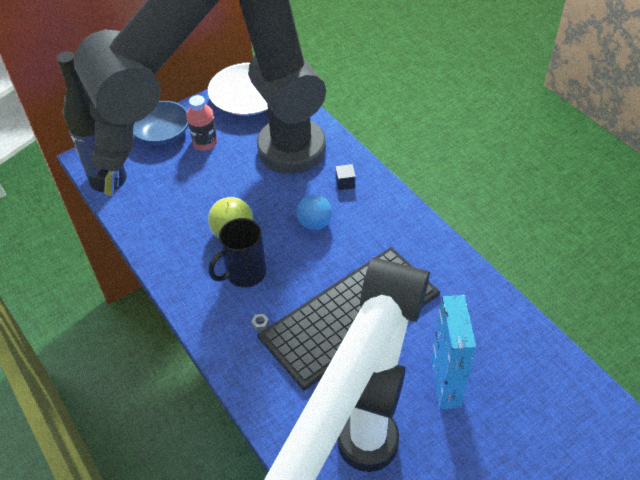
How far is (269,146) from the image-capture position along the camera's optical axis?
1.52 m

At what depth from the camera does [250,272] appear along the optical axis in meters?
1.31

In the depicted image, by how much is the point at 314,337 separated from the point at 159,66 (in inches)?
20.20

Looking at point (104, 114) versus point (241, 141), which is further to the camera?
point (241, 141)

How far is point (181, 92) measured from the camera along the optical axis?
1816 mm

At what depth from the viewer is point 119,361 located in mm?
2041

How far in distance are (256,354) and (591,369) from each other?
55.0 centimetres

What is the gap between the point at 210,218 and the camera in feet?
4.51

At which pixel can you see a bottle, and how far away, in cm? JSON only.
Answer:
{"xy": [201, 124], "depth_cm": 151.8}

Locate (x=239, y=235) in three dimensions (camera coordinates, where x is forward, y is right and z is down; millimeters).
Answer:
(1341, -144, -8)

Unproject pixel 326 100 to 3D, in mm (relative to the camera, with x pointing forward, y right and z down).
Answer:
(2704, 23, -502)

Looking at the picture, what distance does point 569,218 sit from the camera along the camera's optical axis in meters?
2.32

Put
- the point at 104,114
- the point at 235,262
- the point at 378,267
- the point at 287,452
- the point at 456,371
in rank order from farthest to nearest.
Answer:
the point at 235,262
the point at 104,114
the point at 456,371
the point at 378,267
the point at 287,452

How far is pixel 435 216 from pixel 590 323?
2.863 feet

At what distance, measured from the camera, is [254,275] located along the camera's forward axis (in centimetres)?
132.6

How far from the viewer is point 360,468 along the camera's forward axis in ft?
3.66

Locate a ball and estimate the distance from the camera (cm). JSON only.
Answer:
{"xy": [314, 212], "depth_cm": 137.7}

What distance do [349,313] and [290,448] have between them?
40.9 centimetres

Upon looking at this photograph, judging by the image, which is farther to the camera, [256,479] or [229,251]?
[256,479]
